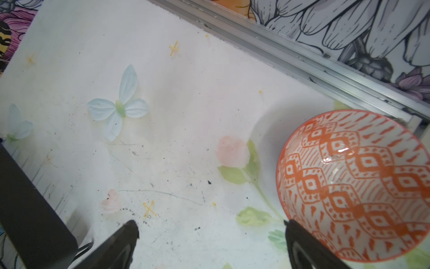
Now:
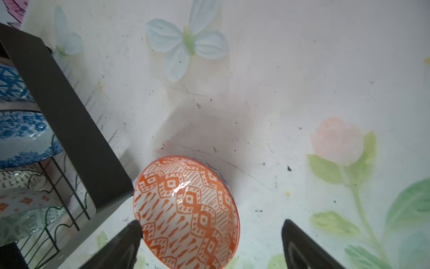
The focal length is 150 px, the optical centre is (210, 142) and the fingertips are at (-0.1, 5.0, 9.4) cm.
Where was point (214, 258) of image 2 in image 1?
out of view
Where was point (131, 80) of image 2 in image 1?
[77, 147]
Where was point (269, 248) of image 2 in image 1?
[215, 263]
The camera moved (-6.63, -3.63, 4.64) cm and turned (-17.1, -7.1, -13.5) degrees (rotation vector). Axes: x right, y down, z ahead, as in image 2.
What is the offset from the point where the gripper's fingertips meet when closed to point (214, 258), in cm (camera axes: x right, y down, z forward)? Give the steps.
Same point in image 1: out of view, so can't triangulate
Depth ≈ 15.5 cm
Right of the camera ≈ 0.4 cm
Down from the camera ≈ 11.1 cm
Offset = (right, down, depth) - fingertips = (0.4, 11.1, 15.5) - (-0.1, 5.0, 9.4) = (0.5, 6.1, 6.1) cm
Between the fingers? no
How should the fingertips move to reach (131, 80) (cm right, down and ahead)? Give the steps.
Same point in image 1: (77, 147)
Lens distortion: small
Without the rotation = (77, 147) rotated by (17.1, 7.1, 13.5) degrees = (107, 75)
Shift in x = 107 - 131 = -24 px
Pixels from centre = 107 - 210 = -103 px
Depth = (focal length * move right - pixels from centre * move ahead) / shift = (150 * (-6.63) - (-103) * 4.64) / (-24) = (-994.5 - (-477.92)) / (-24) = -516.58 / (-24) = 21.5 cm
Right of the camera ≈ -11.3 cm
Down from the camera ≈ -8.2 cm
Offset = (right, down, depth) - fingertips = (-11.3, -8.2, 21.5) - (-0.1, 5.0, 9.4) = (-11.2, -13.2, 12.1) cm
Between the fingers? no
